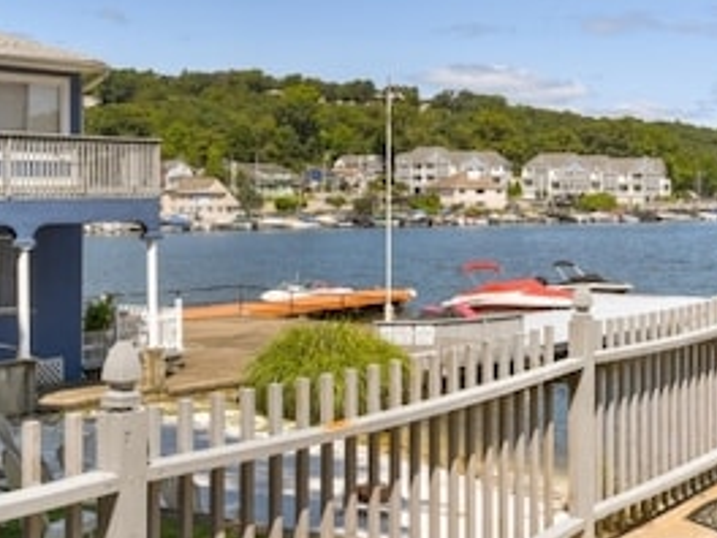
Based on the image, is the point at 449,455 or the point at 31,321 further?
the point at 31,321

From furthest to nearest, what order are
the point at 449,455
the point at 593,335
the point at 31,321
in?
the point at 31,321, the point at 593,335, the point at 449,455

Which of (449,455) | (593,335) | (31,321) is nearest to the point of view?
(449,455)

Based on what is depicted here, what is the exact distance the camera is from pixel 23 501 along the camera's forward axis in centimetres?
333

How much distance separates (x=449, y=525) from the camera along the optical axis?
17.2 ft

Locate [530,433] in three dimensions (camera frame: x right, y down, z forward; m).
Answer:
(0.88, 0.83, 5.81)

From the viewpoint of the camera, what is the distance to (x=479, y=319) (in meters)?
24.1

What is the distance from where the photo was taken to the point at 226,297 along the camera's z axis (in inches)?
2281

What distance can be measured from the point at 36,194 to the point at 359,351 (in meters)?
9.32

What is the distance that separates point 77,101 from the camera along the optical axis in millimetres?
22853

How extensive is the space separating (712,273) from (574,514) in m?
68.3

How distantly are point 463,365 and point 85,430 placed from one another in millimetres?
1742

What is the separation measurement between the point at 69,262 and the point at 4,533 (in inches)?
568

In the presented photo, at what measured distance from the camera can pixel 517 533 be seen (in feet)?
18.8

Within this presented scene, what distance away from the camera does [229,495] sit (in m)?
10.3

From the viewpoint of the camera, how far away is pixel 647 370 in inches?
268

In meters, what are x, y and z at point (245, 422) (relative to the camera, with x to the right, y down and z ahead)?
(-0.37, 0.52, 4.12)

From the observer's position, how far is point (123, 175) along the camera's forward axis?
2200cm

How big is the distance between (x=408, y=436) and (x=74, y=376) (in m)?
18.8

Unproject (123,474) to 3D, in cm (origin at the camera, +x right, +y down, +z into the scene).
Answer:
(-69, 61, 364)

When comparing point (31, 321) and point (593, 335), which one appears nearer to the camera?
point (593, 335)

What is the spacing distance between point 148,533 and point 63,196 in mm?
17749
